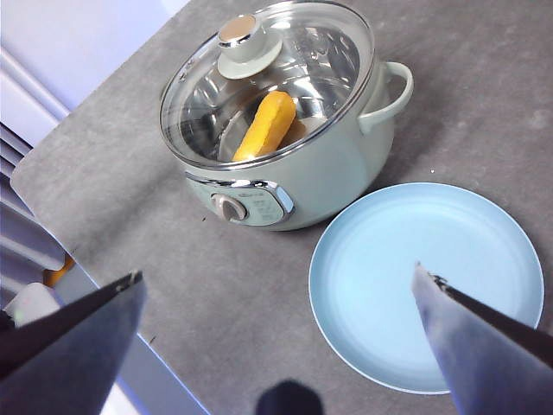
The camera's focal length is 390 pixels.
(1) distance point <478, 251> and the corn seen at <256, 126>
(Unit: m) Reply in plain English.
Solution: Somewhere around 0.27 m.
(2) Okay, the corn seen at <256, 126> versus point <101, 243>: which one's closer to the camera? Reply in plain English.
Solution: Looks like the corn seen at <256, 126>.
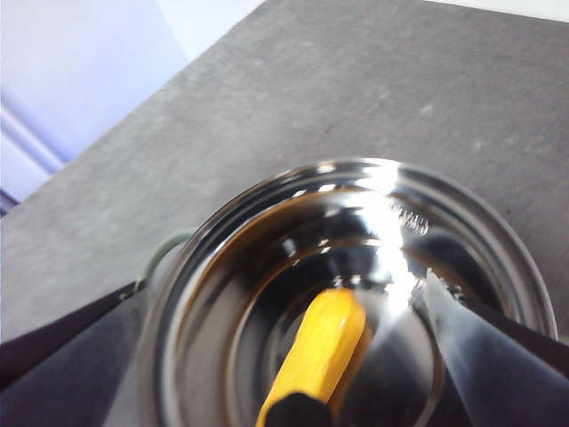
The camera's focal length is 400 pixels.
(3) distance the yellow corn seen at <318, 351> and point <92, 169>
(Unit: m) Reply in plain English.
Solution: Somewhere around 0.49 m.
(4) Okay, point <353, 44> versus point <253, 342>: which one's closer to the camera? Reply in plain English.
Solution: Looks like point <253, 342>.
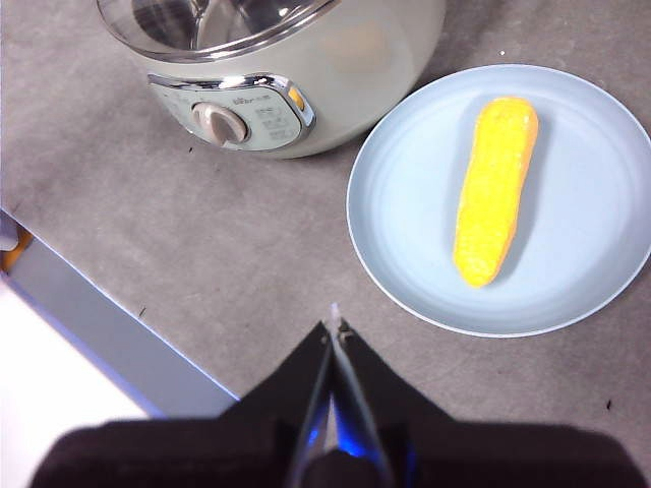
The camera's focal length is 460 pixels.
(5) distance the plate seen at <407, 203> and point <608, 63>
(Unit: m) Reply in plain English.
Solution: Somewhere around 0.18 m.
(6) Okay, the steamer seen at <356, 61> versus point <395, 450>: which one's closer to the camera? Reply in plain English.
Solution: Looks like point <395, 450>.
